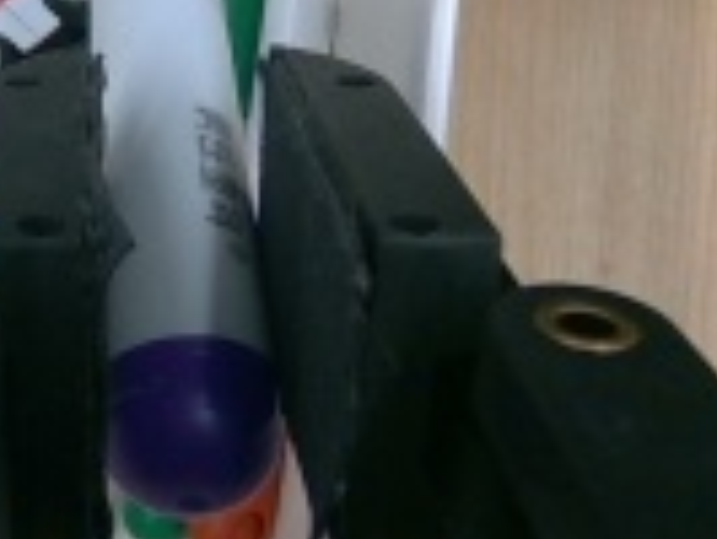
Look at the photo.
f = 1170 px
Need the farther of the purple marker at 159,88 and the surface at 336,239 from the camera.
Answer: The more distant is the purple marker at 159,88.
